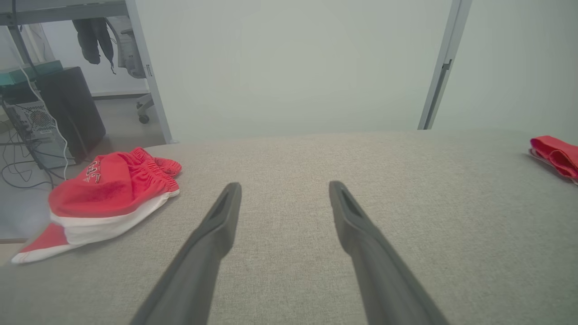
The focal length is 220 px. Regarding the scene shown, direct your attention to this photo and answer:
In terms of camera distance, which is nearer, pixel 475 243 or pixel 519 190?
pixel 475 243

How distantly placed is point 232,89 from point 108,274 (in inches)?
26.23

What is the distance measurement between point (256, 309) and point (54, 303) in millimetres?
199

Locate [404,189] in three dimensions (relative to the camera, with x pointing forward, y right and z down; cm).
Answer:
(32.3, 17.0, 2.4)

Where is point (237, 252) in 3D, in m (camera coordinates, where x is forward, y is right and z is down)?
(0.242, -0.055, 0.087)

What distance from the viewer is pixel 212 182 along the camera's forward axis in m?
0.352

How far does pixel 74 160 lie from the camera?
119.3 centimetres

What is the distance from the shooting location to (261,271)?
226mm

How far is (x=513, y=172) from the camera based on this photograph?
360 mm

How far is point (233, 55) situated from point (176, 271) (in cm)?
77.6

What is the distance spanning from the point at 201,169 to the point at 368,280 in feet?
1.214

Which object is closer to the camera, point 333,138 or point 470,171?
point 470,171

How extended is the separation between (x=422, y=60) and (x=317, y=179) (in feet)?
2.328

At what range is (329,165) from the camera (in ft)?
1.258

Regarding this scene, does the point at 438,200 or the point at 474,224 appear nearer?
the point at 474,224

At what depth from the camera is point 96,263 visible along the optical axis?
237mm

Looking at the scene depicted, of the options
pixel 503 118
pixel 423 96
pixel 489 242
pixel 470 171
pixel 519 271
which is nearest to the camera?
pixel 519 271

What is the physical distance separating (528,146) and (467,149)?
16.5 cm

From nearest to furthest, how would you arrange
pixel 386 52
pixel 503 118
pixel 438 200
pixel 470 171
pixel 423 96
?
pixel 438 200
pixel 470 171
pixel 386 52
pixel 423 96
pixel 503 118

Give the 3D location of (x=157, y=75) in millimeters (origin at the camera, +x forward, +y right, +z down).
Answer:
(723, -433, -323)

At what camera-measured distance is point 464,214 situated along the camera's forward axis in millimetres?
282

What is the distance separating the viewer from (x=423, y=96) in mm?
822

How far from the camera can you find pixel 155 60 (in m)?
0.699
